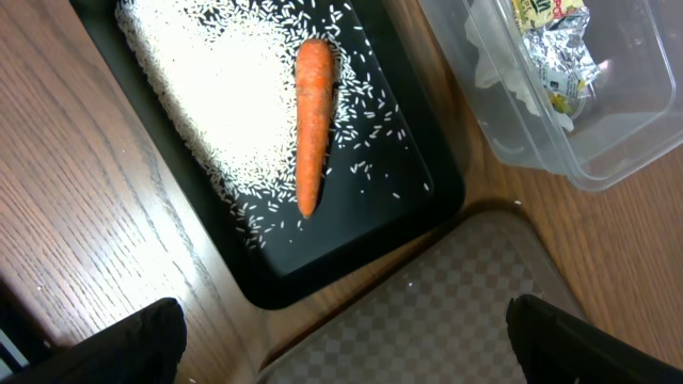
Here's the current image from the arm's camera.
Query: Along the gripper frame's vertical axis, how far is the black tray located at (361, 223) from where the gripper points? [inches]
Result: down by 3
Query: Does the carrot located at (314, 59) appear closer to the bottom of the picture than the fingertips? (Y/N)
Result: N
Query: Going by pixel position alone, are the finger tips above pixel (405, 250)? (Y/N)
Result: N
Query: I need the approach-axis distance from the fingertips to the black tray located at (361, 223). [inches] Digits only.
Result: 7
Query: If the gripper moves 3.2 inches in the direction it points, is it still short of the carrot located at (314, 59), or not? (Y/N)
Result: Y
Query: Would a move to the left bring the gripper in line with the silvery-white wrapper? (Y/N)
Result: N
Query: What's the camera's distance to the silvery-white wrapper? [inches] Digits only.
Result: 10
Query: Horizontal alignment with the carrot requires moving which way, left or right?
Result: left
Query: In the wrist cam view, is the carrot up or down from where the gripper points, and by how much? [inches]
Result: up by 2
